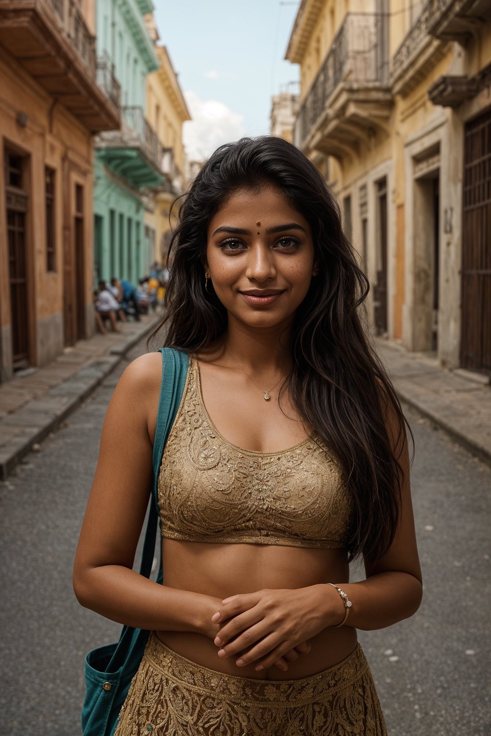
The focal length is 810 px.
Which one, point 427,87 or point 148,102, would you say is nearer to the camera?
point 427,87

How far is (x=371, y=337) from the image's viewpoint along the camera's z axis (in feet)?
7.20

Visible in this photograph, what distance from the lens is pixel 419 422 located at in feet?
29.6

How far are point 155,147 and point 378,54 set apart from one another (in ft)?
44.5

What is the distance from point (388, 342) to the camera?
679 inches

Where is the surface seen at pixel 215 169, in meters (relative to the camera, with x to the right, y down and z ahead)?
(-0.07, -0.43, 1.76)

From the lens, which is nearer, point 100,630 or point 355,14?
point 100,630

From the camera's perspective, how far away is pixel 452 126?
479 inches

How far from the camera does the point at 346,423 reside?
173 centimetres

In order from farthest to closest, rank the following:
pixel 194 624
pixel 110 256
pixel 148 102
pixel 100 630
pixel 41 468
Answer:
pixel 148 102, pixel 110 256, pixel 41 468, pixel 100 630, pixel 194 624

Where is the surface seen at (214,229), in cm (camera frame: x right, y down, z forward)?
(-7, -30, 173)

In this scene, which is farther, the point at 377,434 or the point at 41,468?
the point at 41,468

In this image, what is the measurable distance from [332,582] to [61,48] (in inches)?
457

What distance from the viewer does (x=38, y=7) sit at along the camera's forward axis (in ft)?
33.2

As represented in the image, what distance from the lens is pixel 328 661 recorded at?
165cm

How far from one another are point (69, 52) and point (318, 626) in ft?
40.3

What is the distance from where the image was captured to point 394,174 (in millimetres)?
16750

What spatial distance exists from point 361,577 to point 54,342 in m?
11.1

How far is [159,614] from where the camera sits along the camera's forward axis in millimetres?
1561

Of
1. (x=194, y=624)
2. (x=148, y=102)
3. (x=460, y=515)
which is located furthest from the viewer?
(x=148, y=102)

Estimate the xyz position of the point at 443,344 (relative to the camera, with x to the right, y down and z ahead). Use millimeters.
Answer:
(3148, -378, 12891)

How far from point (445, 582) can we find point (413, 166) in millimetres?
12285

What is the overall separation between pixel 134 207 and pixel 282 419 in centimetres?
2883
